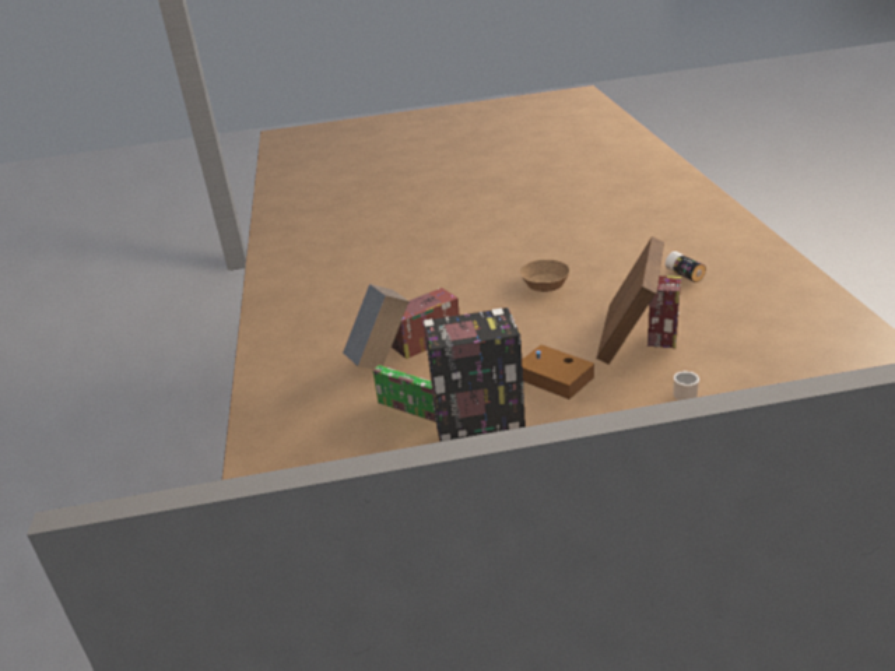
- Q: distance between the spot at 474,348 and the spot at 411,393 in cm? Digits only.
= 17.8
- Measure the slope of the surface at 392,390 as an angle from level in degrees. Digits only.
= 90
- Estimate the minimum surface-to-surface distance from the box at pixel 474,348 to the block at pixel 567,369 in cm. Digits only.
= 7.1
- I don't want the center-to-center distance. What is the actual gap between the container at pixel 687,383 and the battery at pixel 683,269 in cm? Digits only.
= 29.3
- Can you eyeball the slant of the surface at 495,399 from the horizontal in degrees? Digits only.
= 90
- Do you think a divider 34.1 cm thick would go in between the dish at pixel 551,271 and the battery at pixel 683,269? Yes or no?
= No
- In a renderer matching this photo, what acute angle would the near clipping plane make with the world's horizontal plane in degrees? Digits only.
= 59
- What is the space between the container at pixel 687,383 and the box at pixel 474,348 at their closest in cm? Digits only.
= 21.5
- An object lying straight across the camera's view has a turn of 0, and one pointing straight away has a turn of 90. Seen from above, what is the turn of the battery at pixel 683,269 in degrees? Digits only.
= 59
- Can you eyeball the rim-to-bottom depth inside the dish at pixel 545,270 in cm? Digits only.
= 2.2
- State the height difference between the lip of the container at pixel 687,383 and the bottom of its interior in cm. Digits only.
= 2.0
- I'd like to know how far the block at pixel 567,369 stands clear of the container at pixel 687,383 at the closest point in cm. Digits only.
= 11.0
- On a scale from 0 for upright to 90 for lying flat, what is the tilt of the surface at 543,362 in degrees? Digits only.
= 87
